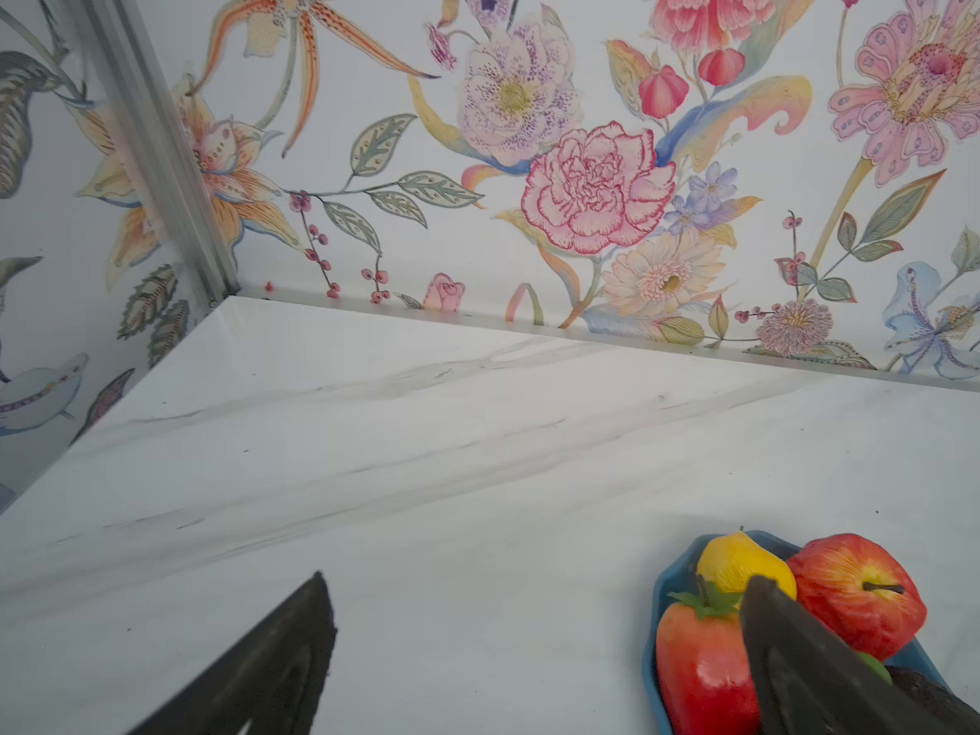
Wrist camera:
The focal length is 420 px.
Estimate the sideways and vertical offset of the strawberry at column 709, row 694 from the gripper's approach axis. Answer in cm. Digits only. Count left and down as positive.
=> -8.7, 15.1
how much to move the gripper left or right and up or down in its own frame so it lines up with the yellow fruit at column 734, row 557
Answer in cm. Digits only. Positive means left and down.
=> -12.2, 13.1
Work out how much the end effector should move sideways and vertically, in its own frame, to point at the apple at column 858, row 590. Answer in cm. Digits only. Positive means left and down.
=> -18.6, 13.2
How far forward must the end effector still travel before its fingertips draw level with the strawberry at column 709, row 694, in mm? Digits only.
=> 58
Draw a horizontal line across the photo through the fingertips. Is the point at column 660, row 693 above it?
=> no
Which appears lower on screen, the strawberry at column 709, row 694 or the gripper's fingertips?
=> the strawberry at column 709, row 694
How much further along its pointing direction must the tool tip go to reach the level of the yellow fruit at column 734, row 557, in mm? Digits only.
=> 121
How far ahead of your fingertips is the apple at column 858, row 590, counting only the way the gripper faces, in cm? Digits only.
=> 9.9
